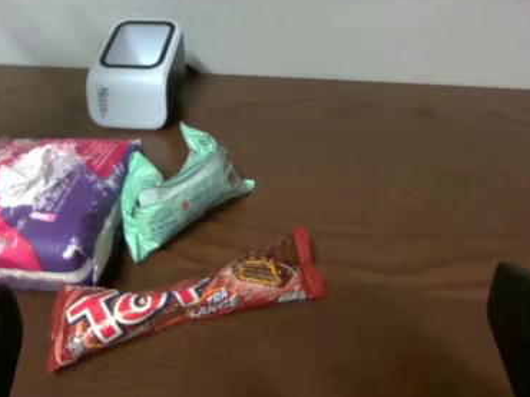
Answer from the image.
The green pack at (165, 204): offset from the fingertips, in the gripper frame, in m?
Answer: In the end effector's own frame, reaching the green pack at (165, 204) takes a move of 0.055 m to the left, 0.102 m down and 0.209 m forward.
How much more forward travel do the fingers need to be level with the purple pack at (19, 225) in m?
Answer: 0.168 m more.
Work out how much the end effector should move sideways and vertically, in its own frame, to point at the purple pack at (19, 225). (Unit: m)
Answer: Aligning the claw with the purple pack at (19, 225) in the gripper's own frame takes 0.140 m to the left and 0.094 m down.
